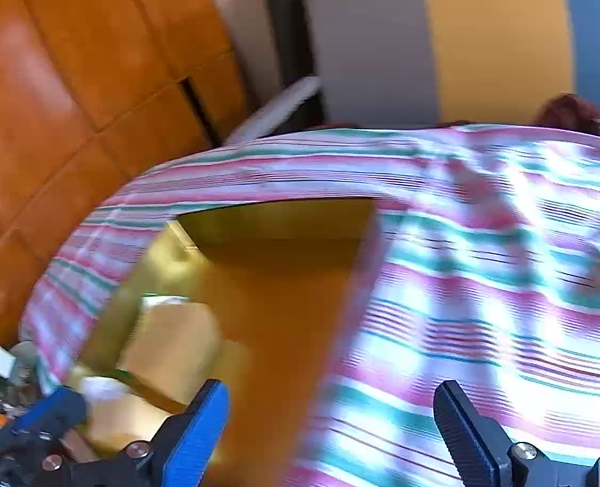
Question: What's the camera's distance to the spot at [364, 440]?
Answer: approx. 18.1 cm

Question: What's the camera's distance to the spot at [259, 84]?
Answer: approx. 138.2 cm

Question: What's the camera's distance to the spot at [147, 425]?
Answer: approx. 19.4 cm

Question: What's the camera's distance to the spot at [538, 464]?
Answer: approx. 4.9 cm

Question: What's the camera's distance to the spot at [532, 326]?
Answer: approx. 18.6 cm

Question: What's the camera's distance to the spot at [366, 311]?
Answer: approx. 25.0 cm

